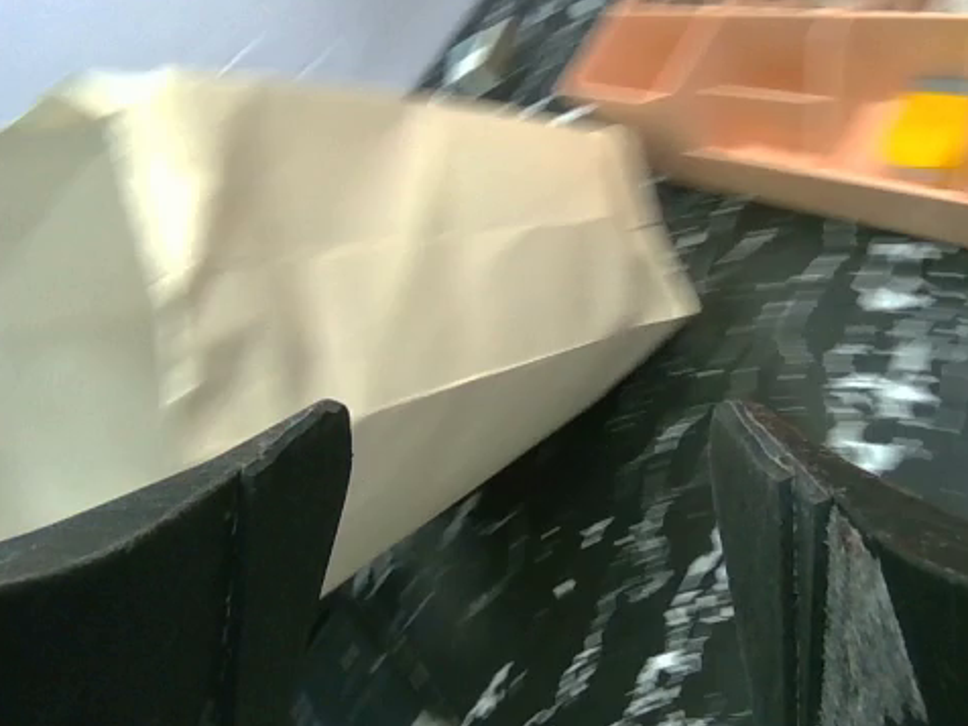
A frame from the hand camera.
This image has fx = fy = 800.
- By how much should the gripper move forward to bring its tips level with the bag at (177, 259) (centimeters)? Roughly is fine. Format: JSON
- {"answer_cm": 9}
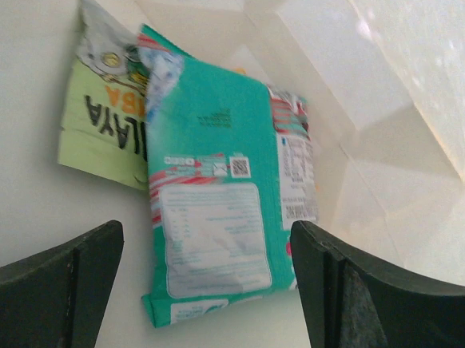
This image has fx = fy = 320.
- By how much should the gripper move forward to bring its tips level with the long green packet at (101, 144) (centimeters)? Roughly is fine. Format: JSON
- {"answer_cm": 3}
